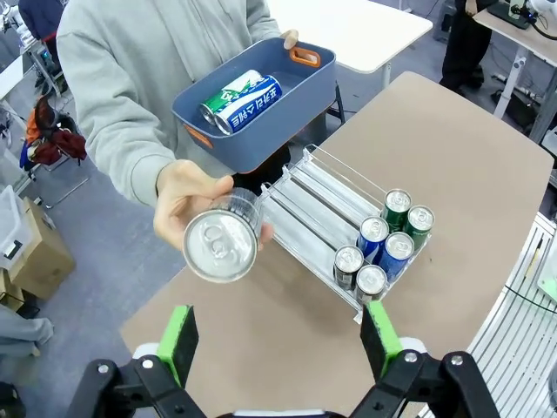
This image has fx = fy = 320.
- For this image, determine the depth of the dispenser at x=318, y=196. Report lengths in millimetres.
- The dispenser at x=318, y=196 sits about 752 millimetres away.
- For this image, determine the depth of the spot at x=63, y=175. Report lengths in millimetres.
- The spot at x=63, y=175 sits about 2273 millimetres away.
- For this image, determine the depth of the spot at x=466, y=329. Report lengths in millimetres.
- The spot at x=466, y=329 sits about 541 millimetres away.
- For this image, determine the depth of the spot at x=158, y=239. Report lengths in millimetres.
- The spot at x=158, y=239 sits about 1804 millimetres away.
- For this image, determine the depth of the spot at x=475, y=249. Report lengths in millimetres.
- The spot at x=475, y=249 sits about 621 millimetres away.
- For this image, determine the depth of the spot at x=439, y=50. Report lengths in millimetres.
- The spot at x=439, y=50 sits about 2430 millimetres away.
